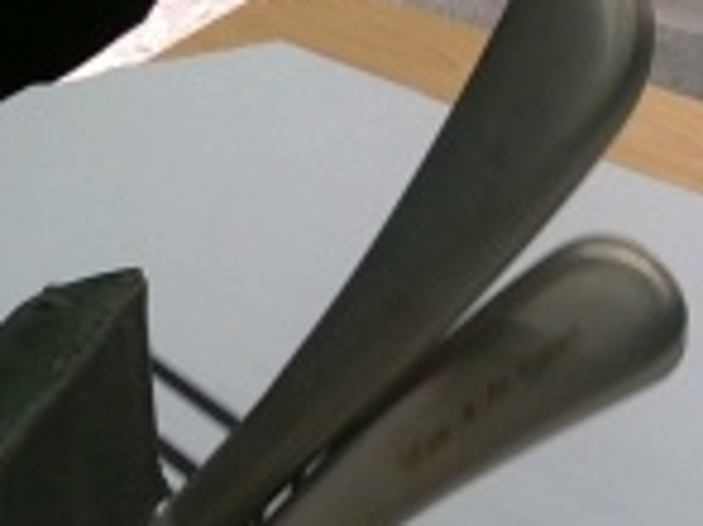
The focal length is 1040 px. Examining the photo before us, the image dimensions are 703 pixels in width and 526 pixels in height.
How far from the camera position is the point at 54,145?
1.598ft

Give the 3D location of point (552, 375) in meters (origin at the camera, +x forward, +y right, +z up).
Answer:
(0.124, 0.024, -0.014)

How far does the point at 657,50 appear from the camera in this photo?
68.57 inches

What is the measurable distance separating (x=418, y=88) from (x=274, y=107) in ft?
0.271

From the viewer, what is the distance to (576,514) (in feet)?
1.024

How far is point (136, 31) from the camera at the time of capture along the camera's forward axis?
1.699 metres

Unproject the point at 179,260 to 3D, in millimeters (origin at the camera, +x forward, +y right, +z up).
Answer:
(420, -68, 1)

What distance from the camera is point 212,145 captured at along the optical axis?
0.477m

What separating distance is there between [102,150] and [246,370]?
0.529ft

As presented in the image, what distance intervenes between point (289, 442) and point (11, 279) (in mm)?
310

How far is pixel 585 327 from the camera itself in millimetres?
122

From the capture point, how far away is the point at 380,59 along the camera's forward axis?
0.563 meters

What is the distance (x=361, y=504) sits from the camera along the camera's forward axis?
137 mm

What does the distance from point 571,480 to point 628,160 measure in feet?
0.665

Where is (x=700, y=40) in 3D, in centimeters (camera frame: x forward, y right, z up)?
(174.7, 59.8, 38.0)

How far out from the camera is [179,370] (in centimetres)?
37.4

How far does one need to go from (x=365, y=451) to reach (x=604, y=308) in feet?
0.118
